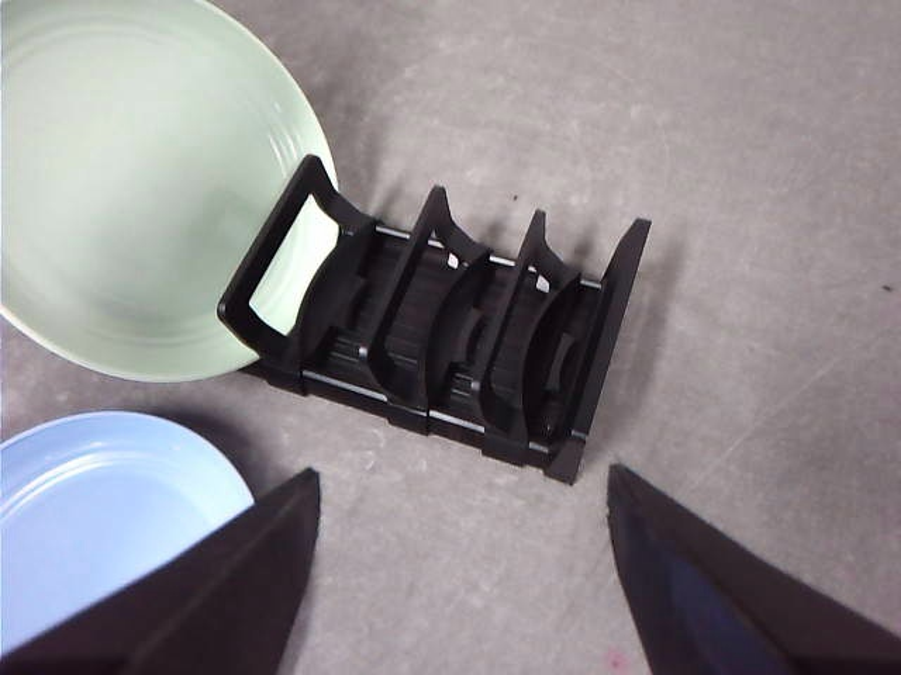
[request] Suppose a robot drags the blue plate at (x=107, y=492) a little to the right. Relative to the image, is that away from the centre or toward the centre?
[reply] Toward the centre.
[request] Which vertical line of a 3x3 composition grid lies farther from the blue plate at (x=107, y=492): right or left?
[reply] Right.
